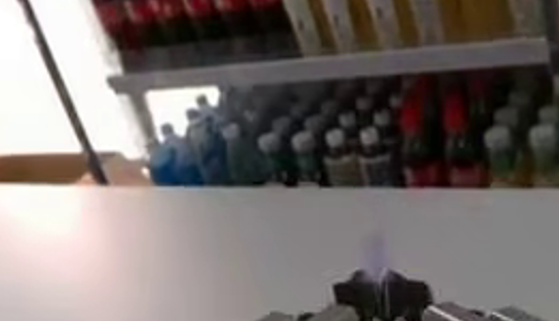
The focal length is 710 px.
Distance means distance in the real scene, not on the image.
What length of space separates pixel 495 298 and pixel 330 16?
766 millimetres

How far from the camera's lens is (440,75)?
1193mm

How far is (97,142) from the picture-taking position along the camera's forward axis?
8.589ft

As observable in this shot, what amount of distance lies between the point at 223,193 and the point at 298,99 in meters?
0.810

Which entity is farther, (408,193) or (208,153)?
(208,153)

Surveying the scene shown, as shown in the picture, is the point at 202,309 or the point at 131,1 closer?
the point at 202,309

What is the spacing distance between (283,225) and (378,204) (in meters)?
0.074

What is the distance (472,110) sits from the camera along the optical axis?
108.1cm

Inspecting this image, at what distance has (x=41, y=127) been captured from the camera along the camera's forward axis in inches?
108.82

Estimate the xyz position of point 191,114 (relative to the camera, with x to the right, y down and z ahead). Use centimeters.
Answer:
(-18.3, -10.0, 155.6)

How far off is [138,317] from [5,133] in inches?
102.53

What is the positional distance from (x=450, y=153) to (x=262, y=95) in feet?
1.603

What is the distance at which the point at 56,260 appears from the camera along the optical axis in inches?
24.43

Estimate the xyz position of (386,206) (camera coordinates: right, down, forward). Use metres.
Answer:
(0.080, 0.034, 0.523)

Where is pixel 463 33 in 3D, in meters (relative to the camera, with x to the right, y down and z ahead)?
(0.268, -0.185, 1.005)

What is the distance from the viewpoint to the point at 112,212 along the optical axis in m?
0.669

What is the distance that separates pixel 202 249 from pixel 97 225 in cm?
14.5

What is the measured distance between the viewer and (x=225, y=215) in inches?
23.32

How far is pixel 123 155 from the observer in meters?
2.529

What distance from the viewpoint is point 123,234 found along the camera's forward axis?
0.622m
